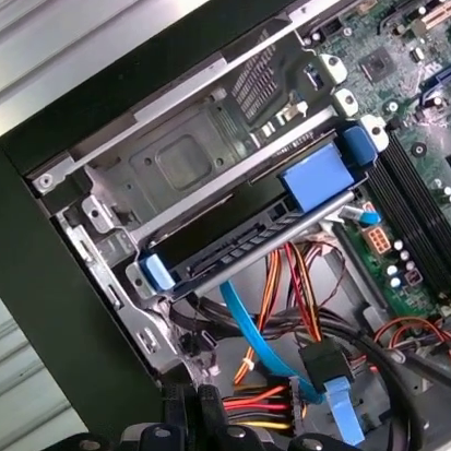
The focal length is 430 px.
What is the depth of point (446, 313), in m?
0.334
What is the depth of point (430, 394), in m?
0.274
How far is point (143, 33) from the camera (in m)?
0.345
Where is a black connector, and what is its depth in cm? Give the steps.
Pixel: (323, 358)
Opposite edges: (317, 342), (332, 379)
Size in the image = sqrt((332 - 317)^2 + (379 - 342)^2) = 40 px
Physical size ≈ 1.4 cm
Depth = focal length * physical size / size in the image = 430 * 1.4 / 40 = 15.1 cm
